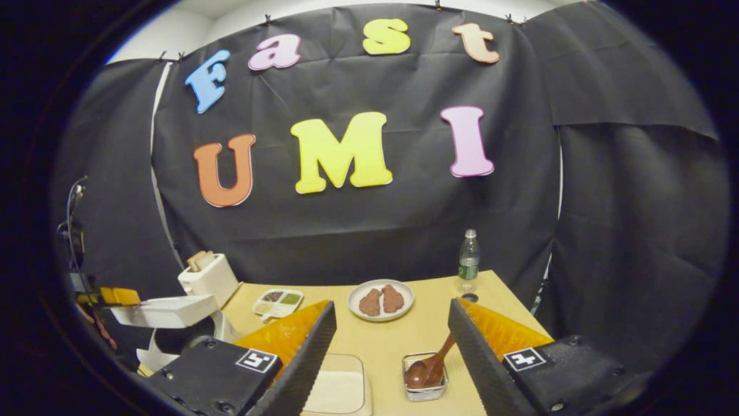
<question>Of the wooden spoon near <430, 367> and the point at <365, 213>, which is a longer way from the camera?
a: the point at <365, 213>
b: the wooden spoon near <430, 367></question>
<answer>a</answer>
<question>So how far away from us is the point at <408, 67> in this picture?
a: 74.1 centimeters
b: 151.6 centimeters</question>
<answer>a</answer>
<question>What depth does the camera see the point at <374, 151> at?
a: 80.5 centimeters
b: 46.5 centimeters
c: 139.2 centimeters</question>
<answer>a</answer>
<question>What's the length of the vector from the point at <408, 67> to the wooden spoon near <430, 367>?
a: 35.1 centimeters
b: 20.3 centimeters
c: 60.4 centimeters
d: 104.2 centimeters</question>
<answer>d</answer>
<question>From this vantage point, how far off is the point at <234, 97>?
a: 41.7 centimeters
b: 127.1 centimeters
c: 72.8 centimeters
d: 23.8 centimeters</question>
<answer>c</answer>
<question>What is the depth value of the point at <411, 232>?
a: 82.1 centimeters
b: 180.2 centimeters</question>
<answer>a</answer>
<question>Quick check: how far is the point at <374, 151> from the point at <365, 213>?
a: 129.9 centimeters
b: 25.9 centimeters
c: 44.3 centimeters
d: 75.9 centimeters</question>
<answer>b</answer>
